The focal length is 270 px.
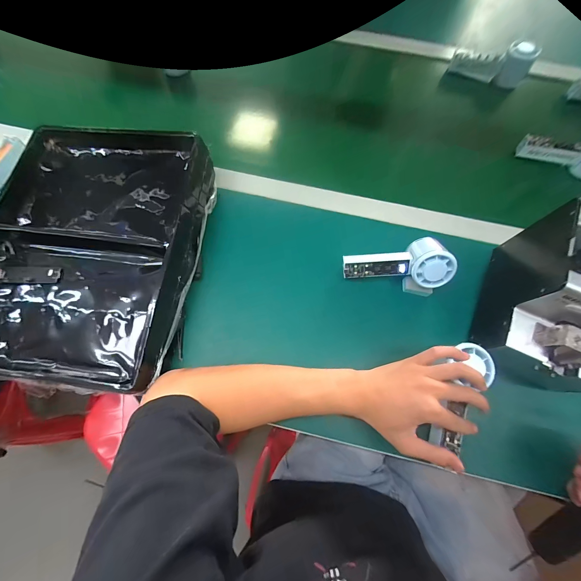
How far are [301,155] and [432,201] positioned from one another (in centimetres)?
119.9

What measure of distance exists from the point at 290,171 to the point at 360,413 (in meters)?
2.113

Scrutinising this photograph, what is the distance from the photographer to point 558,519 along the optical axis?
1.095 feet

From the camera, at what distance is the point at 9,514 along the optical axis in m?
1.250

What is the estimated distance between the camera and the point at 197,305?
417 millimetres

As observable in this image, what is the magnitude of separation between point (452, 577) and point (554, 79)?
0.964 meters

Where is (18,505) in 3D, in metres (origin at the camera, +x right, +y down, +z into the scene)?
(-1.275, 1.008, 1.278)

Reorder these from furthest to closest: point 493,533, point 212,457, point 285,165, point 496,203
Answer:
point 285,165
point 493,533
point 496,203
point 212,457

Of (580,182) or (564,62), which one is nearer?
(580,182)

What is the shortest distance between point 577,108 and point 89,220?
102.9cm

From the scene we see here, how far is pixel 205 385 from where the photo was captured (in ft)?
1.025

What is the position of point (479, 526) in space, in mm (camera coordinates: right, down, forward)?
(610, 760, 879)

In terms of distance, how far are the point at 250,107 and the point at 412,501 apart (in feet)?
8.296

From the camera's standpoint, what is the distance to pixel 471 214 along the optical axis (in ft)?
2.972

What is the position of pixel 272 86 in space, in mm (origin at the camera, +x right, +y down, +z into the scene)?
(-131, -1451, 1940)

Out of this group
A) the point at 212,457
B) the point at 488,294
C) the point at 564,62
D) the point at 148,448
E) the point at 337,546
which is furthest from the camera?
the point at 564,62

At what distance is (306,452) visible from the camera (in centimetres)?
51.9

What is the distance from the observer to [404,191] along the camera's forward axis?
47.47 inches

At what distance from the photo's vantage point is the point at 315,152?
6.079ft

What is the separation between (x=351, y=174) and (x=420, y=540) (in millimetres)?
1669

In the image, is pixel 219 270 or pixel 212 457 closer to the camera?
pixel 212 457

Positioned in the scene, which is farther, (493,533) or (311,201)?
(493,533)

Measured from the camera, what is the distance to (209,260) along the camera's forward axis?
0.431 meters
